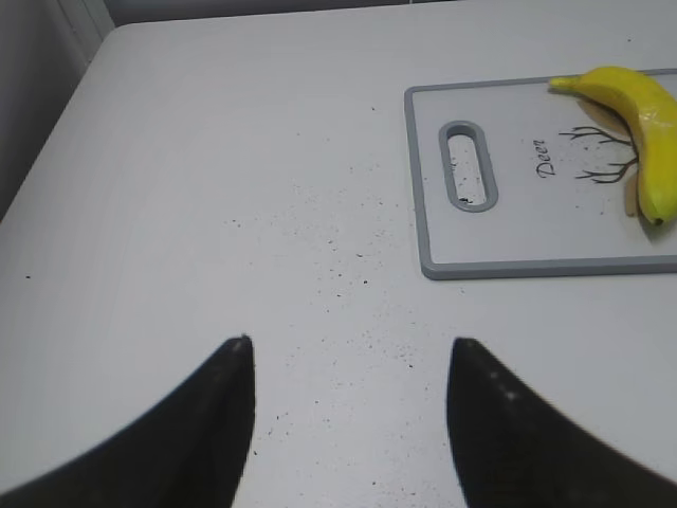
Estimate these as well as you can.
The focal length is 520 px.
**Work out how much the end effector should move sideways and vertically to point at the plastic banana.
(a) right: 0.241 m and up: 0.031 m
(b) left: 0.241 m and up: 0.031 m
(c) left: 0.241 m and down: 0.031 m
(d) right: 0.241 m and down: 0.031 m**
a

**What distance along the pointing axis separates the jaws from the plastic banana?
(a) 0.177 m
(b) 0.355 m**
b

